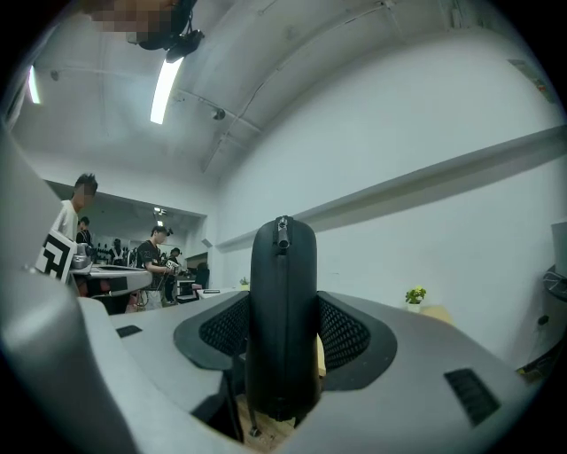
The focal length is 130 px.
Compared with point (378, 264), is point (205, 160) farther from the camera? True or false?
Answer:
true
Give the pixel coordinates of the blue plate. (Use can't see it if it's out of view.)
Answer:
can't see it
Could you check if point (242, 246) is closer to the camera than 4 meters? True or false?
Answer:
true
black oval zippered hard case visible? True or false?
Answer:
true
